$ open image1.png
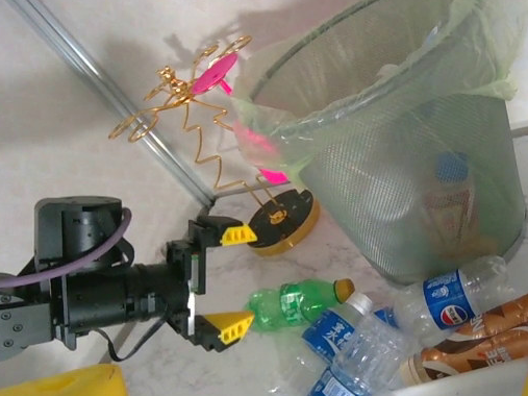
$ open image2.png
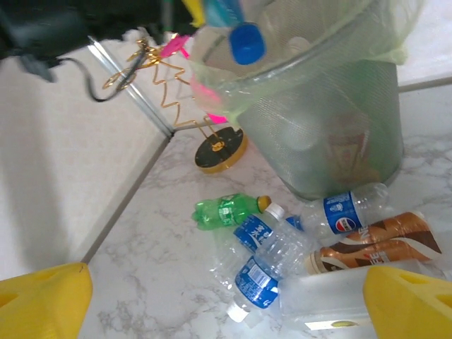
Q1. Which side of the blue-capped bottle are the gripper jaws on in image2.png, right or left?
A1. left

